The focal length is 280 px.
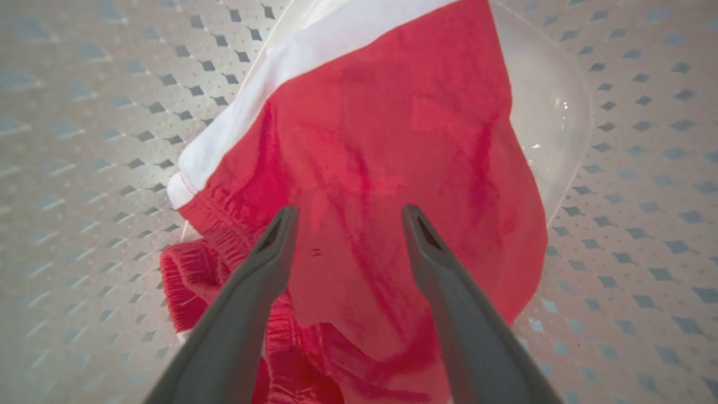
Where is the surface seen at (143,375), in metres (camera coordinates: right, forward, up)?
(-0.109, 0.133, -0.093)

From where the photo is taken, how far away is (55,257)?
11.0 centimetres

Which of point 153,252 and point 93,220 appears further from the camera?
point 153,252

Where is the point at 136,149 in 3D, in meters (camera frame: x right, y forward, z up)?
(-0.106, 0.128, 0.021)

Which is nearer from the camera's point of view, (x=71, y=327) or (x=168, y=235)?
(x=71, y=327)

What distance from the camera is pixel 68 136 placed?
98 mm

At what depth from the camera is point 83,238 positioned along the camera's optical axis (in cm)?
12.0

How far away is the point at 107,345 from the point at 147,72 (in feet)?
0.436

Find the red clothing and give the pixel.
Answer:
[392, 139]

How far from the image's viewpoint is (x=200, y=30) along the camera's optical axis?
124 millimetres

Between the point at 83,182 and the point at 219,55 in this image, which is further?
the point at 219,55

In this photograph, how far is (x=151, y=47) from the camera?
4.29 inches

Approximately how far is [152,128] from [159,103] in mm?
13

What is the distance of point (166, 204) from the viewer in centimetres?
15.9

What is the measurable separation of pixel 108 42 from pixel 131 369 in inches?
5.91

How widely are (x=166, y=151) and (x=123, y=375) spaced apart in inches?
4.48

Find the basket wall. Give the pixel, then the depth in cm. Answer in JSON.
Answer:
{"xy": [84, 139], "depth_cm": 10.5}

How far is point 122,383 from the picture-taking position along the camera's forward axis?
0.410 ft

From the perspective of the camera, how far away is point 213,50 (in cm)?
13.4
